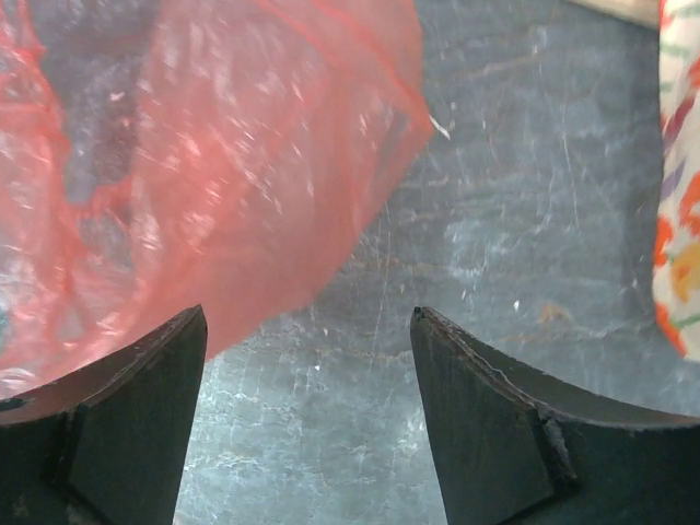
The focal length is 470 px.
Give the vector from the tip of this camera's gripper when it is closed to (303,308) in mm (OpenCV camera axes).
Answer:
(-18, 14, 168)

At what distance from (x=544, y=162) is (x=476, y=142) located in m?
0.05

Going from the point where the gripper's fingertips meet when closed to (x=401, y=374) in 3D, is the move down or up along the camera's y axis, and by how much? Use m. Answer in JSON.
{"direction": "down", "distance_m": 0.054}

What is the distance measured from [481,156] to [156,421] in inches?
11.20

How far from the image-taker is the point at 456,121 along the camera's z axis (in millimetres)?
333

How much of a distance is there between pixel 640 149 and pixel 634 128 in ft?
0.05

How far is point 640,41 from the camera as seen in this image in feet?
1.10

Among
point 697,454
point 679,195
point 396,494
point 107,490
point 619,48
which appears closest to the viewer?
point 697,454

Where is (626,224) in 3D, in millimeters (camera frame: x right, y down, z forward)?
(175, -24, 314)

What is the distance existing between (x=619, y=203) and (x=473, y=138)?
10.2 centimetres

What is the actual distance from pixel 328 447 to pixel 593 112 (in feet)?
0.93

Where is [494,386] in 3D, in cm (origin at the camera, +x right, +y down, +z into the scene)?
(2.5, 2.2, 8.6)

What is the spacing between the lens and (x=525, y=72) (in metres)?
0.34

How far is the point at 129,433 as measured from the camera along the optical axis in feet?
0.27

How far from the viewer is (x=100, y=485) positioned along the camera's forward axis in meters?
0.07

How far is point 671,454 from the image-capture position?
0.05 metres

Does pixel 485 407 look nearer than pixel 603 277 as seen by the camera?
Yes

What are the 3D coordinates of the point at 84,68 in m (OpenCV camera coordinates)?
(-0.206, -0.151, 0.349)

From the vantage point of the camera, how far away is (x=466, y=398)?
9.8cm

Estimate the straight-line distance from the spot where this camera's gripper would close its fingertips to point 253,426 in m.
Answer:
0.19

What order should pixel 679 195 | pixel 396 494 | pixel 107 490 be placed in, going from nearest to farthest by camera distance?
1. pixel 107 490
2. pixel 679 195
3. pixel 396 494

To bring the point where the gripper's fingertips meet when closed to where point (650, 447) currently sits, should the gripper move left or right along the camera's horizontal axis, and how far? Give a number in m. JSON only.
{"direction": "right", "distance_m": 0.042}

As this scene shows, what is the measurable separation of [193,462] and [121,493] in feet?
0.82

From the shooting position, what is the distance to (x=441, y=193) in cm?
32.5

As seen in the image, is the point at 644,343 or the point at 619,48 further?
the point at 619,48

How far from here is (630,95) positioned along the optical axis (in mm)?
328

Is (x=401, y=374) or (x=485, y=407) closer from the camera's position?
(x=485, y=407)
